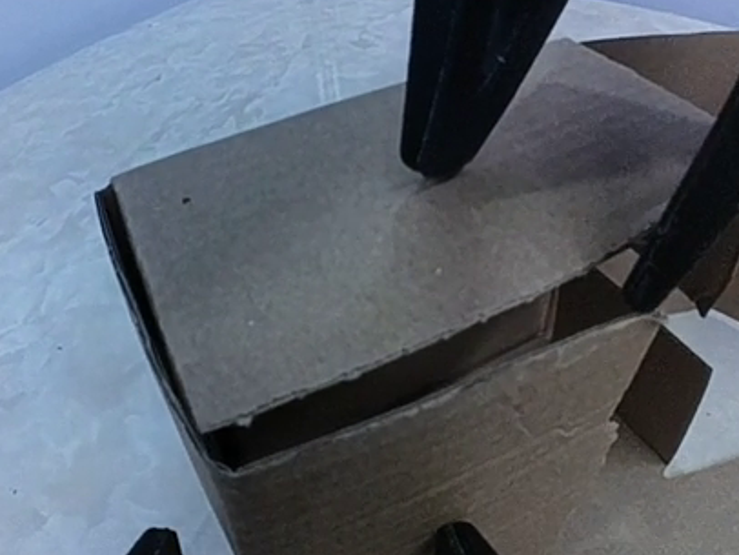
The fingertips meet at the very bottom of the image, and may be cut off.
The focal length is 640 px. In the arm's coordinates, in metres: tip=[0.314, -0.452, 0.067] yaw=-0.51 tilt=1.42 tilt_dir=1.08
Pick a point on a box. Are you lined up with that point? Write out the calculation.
Box: at (394, 353)
Where the gripper would land if lowered vertically: (308, 553)
Offset right in the image ≈ 0.016 m
Offset up in the image ≈ 0.003 m
Image right, in the arm's axes = (cos(yaw), sin(yaw)) = (cos(-0.51), sin(-0.51)) = (0.873, -0.488)
Image up, in the arm's axes = (-sin(yaw), cos(yaw)) = (0.488, 0.873)
Move = offset right × image right + offset up × image up = 0.016 × (0.873, -0.488) + 0.003 × (0.488, 0.873) = (0.015, -0.005) m
New position = tip + move = (0.314, -0.452) + (0.015, -0.005) = (0.329, -0.457) m
Distance to move = √(0.015² + (-0.005)²) = 0.016 m
Lined up (within 0.02 m)? 0.016 < 0.02, so yes
